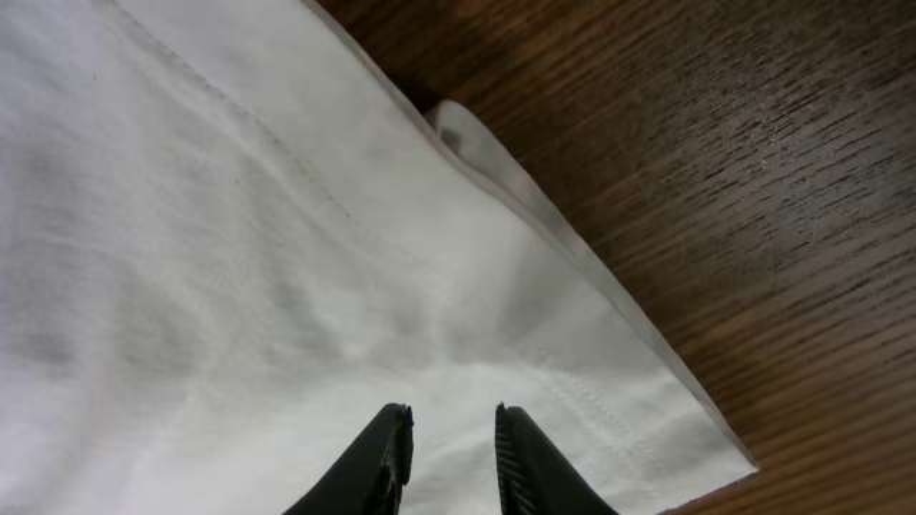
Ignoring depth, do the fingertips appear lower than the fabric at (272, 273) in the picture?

yes

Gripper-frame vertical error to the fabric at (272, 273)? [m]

up: 0.023

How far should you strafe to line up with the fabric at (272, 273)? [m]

left: 0.041

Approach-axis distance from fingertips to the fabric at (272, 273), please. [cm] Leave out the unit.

2.3

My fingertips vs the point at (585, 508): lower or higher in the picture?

higher

